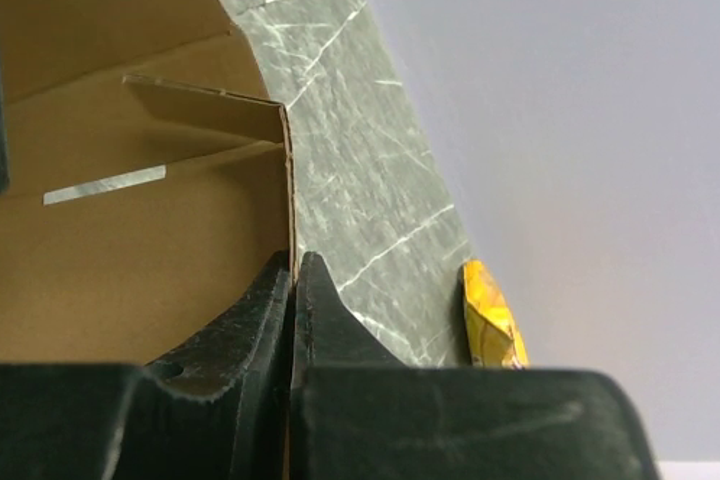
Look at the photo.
Q1. How far do I shift left or right to line up with the box @ (133, 83) (centimetres)? Tell me briefly.
A1. Looks like 4.5 cm to the left.

Q2. How far ahead of the fingertips, along the approach axis, is the box @ (133, 83) (centimetres)? Tell me briefly.
A2. Around 4.1 cm forward.

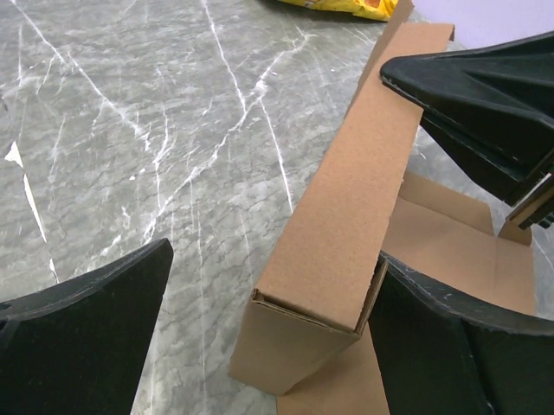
Q3. How far do I shift left or right to line up with the box @ (308, 307) (centimetres)? Tell me briefly.
A3. Looks like 1.6 cm to the right.

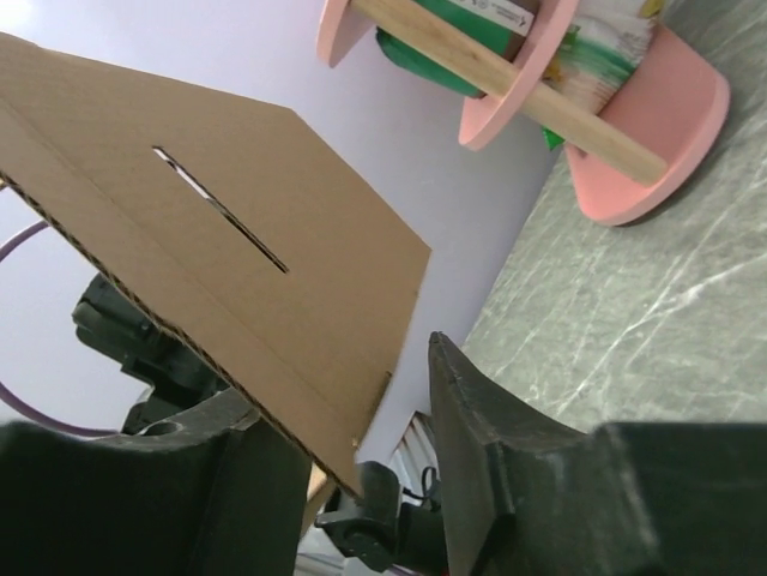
Q4. How far do I shift left or right to line up with the box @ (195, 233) (centimetres)? Tell me briefly.
A4. Looks like 4.4 cm to the left.

